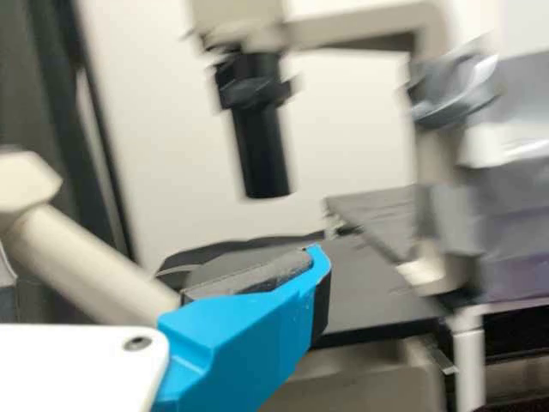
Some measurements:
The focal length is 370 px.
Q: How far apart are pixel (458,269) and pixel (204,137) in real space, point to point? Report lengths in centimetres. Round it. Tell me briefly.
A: Looks like 97 cm.
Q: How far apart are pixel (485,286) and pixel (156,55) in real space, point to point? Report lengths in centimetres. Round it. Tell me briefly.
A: Looks like 111 cm.
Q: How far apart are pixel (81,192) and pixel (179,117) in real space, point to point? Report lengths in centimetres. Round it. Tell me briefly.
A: Looks like 37 cm.
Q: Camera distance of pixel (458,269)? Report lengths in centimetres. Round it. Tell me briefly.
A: The camera is 30 cm from pixel (458,269).
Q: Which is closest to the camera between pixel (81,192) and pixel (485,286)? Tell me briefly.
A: The nearer one is pixel (485,286).
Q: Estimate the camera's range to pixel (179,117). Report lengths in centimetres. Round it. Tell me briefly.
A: The depth is 116 cm.
